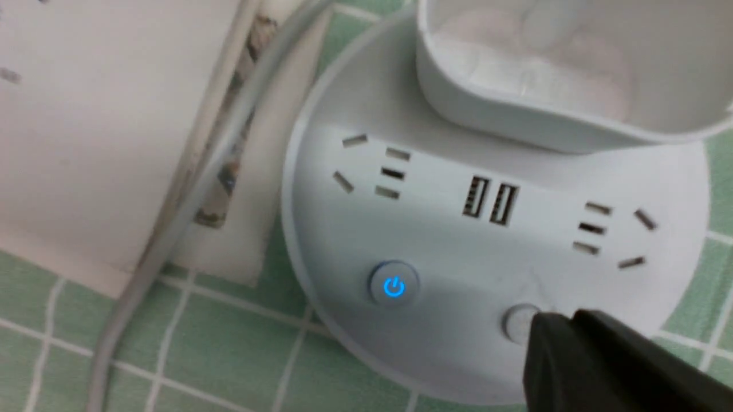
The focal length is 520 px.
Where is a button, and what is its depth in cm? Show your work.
Pixel: (393, 282)
Edges: (369, 283), (418, 283)
Size in pixels = 418 - 369 = 49 px
Real size ≈ 1.6 cm
Distance = focal length * real size / size in pixels = 520 * 1.6 / 49 = 17.0 cm
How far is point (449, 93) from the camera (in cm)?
12.1
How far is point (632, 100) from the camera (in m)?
0.164
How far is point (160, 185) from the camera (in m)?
0.162
